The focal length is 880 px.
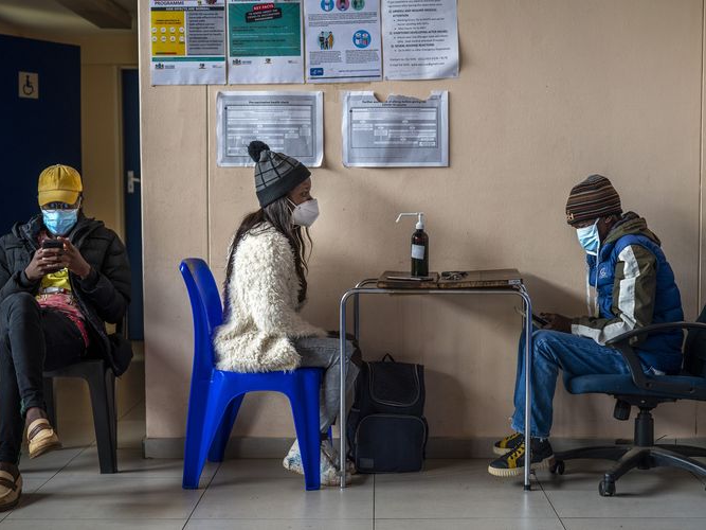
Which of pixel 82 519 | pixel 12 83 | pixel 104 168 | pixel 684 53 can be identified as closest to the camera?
pixel 82 519

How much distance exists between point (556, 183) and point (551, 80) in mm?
389

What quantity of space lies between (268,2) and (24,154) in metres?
2.67

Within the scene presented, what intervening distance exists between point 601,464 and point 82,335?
6.47ft

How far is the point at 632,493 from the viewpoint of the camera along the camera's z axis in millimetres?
2941

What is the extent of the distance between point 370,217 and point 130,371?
8.40 ft

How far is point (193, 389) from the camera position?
10.0 ft

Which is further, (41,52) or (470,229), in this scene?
(41,52)

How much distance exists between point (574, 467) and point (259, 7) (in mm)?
2086

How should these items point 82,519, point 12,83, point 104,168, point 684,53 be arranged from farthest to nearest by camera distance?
point 104,168 → point 12,83 → point 684,53 → point 82,519

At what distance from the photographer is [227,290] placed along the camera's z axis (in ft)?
10.0

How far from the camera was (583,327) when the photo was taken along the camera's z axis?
303cm

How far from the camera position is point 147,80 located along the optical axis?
3.36 m

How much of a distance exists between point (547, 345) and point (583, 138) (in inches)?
33.6

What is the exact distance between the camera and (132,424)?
401cm

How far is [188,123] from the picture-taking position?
3.37m

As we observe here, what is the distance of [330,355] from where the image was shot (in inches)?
118

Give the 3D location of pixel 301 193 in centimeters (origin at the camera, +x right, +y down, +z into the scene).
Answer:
(-18, -25, 310)

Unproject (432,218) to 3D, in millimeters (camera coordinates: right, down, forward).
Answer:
(304, -176, 3371)

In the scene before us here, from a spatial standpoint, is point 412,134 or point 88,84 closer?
point 412,134

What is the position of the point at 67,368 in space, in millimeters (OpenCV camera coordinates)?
(-1029, 372, 3175)

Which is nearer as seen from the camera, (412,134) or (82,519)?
(82,519)

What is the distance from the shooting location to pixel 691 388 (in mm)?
2850
